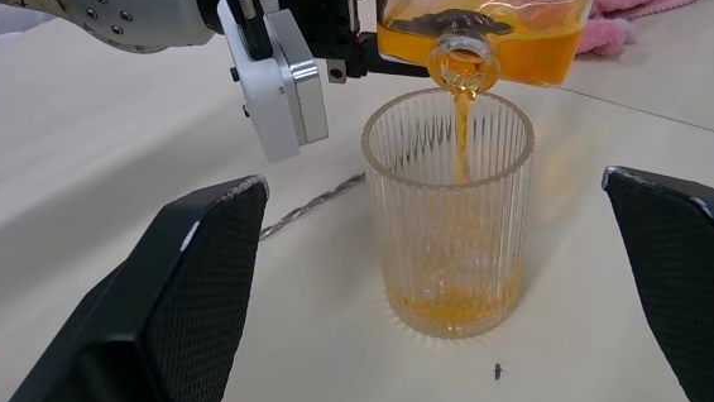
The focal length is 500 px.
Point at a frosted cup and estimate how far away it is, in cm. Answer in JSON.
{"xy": [449, 237], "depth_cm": 18.7}
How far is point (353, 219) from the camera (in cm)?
29.0
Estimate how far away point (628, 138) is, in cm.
32.7
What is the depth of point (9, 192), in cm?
33.9
